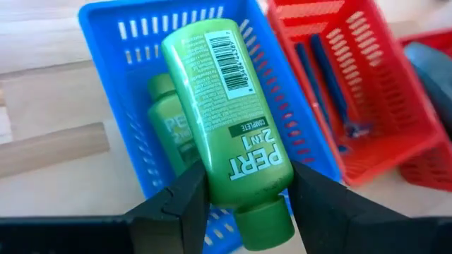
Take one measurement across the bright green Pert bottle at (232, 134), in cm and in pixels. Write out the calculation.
Actual size ≈ 3.2 cm
Opposite edges: (197, 146), (273, 121)
Apparent size = √((273 - 197)² + (146 - 121)²) = 80 px
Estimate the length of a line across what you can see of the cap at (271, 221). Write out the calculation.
Actual size ≈ 2.0 cm
Opposite edges: (240, 233), (290, 215)
Apparent size = √((290 - 240)² + (233 - 215)²) = 53 px
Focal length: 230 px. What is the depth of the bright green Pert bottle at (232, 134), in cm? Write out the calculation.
Distance from the camera = focal length · actual size / apparent size = 230 · 3.2 / 80 = 9.2 cm
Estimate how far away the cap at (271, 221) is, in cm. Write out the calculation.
Distance from the camera = focal length · actual size / apparent size = 230 · 2.0 / 53 = 8.7 cm
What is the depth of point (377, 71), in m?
0.212
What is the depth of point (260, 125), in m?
0.089
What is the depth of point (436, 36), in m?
0.246
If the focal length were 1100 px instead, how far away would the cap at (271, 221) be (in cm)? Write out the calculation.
Distance from the camera = focal length · actual size / apparent size = 1100 · 2.0 / 53 = 41.5 cm
